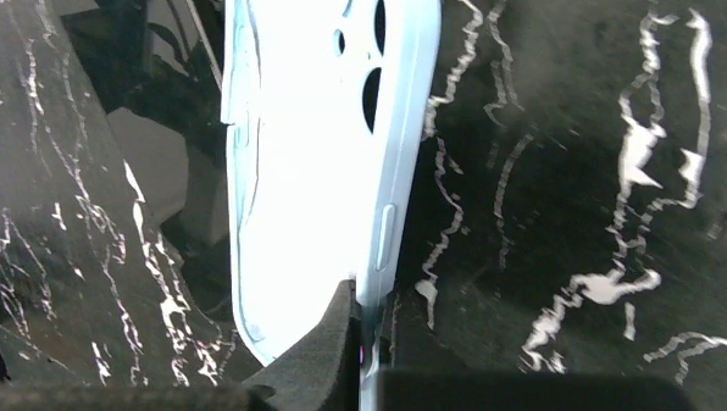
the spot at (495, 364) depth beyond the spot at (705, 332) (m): 0.04
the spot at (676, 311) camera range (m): 0.13
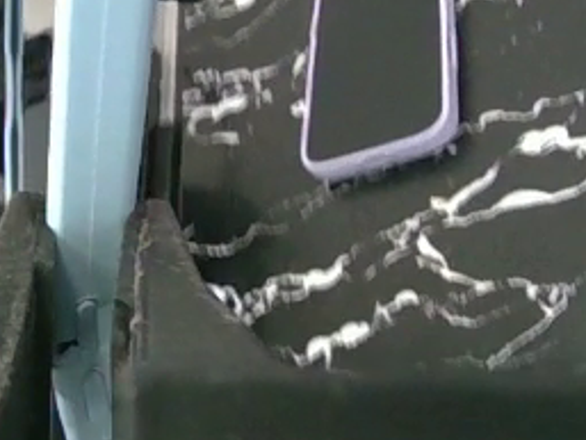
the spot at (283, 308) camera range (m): 0.45
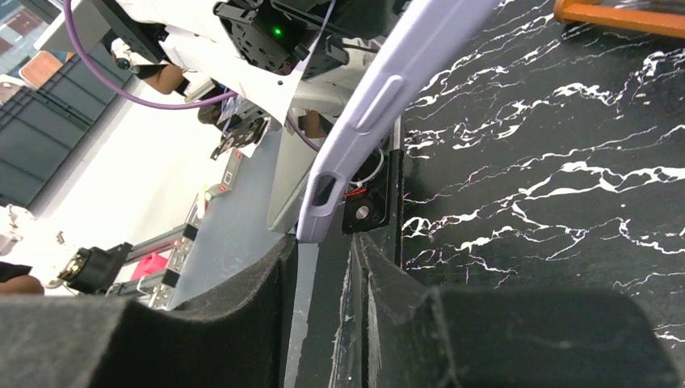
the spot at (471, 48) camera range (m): 0.53
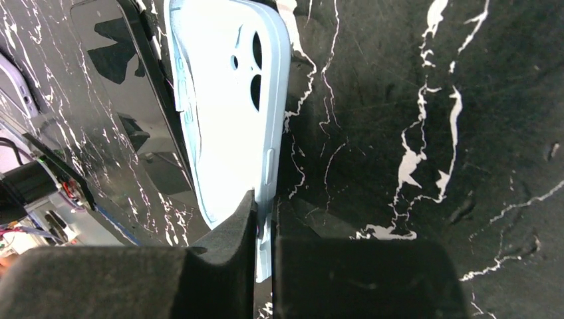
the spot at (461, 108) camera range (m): 0.09
